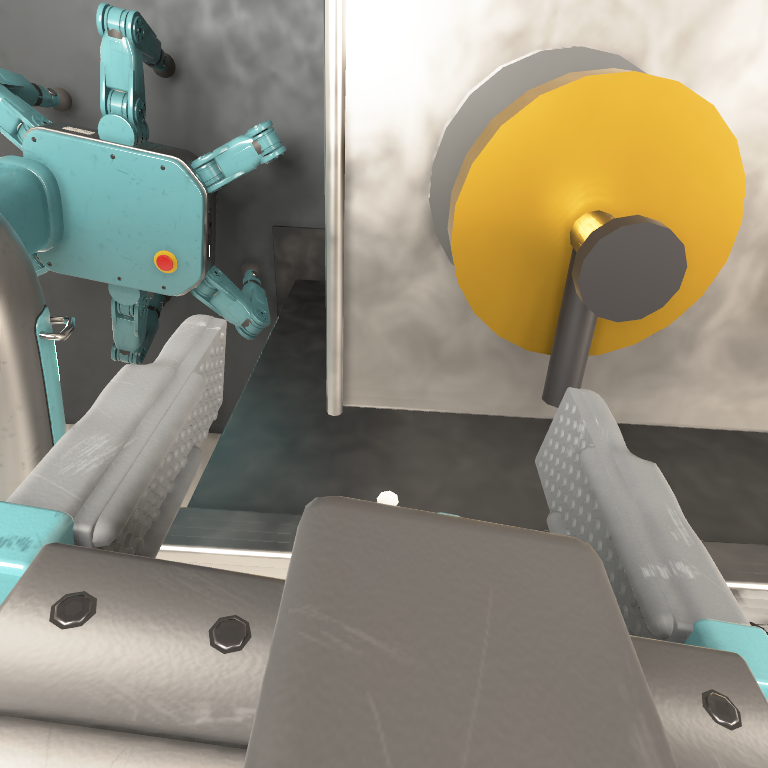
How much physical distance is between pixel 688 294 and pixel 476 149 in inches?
6.38

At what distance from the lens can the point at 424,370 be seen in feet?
1.757

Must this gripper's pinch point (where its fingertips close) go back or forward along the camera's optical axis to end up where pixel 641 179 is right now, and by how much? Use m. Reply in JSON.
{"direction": "forward", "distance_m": 0.154}

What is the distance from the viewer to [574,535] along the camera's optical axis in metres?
0.133

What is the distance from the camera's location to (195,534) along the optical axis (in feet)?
2.120

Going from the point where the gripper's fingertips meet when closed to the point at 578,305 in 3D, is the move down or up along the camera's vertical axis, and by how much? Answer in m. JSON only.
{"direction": "up", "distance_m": 0.051}

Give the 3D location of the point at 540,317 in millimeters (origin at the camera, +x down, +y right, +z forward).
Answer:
(-43, 102, 360)

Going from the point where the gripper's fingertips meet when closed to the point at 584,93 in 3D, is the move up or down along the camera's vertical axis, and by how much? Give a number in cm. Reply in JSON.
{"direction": "up", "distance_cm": 15.7}

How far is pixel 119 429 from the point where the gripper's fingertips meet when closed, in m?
0.076

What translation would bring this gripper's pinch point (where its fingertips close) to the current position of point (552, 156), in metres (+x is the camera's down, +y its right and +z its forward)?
(-0.130, 0.092, 0.150)

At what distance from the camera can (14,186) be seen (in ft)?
3.090

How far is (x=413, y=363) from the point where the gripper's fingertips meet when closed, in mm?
375

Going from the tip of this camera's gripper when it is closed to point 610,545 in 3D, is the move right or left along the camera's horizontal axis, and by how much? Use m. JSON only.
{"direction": "right", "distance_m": 0.046}

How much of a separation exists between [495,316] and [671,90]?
0.153 m

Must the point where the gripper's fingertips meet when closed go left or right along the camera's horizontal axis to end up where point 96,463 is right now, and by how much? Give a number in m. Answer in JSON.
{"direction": "left", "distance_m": 0.051}

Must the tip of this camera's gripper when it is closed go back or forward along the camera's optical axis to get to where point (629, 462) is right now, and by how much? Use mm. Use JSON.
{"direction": "back", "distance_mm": 32}

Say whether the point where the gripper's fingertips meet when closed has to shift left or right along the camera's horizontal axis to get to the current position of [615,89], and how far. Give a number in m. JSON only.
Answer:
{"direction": "right", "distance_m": 0.120}

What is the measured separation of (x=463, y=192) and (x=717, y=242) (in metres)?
0.156

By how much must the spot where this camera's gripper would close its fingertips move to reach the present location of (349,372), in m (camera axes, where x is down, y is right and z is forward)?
(-0.014, -0.036, 0.382)

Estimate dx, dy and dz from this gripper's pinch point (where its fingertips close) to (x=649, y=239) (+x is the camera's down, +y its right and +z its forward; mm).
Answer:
(-72, 125, 105)
